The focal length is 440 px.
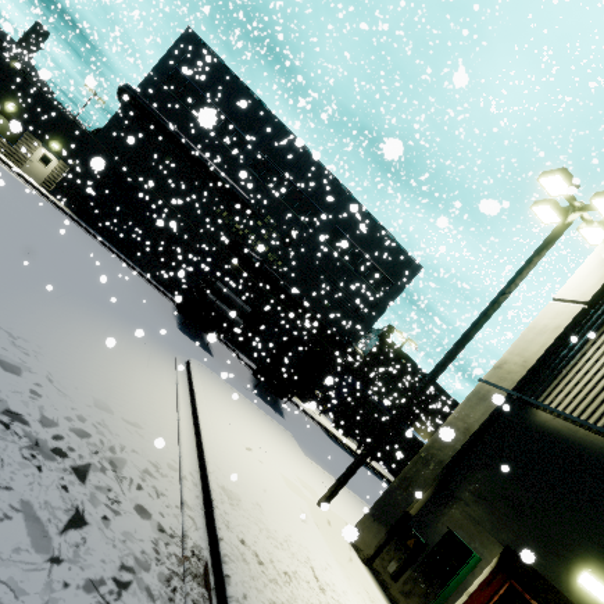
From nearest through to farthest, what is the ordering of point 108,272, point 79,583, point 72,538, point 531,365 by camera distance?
point 79,583 < point 72,538 < point 531,365 < point 108,272

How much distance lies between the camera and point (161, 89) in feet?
102

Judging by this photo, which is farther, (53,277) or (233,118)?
(233,118)

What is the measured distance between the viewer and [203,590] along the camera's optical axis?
15.1 ft

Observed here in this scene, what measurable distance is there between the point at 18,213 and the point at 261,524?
1570cm

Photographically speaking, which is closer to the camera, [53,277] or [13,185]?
[53,277]

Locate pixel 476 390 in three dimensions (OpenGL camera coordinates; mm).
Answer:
(4000, -2108, -10740)

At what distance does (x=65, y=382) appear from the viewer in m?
6.71

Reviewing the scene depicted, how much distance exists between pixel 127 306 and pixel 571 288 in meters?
14.1

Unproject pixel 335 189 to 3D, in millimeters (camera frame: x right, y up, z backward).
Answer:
(2324, 8593, -35589)

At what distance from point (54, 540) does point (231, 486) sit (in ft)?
13.3

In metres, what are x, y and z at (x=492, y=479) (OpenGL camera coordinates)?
(3.70, -3.54, -9.01)

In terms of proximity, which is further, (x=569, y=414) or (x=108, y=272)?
(x=108, y=272)

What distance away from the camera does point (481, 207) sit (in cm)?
500

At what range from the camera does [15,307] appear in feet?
25.8

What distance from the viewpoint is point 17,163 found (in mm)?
28953

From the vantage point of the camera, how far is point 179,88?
31.7m

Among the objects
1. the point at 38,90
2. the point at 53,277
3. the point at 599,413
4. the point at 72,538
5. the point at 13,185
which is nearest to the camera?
the point at 72,538

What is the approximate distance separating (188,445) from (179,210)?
1056 inches

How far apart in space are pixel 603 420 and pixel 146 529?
7.92m

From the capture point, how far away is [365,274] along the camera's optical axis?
37208 millimetres

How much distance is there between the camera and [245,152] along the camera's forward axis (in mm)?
33091

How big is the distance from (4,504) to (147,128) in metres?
32.0
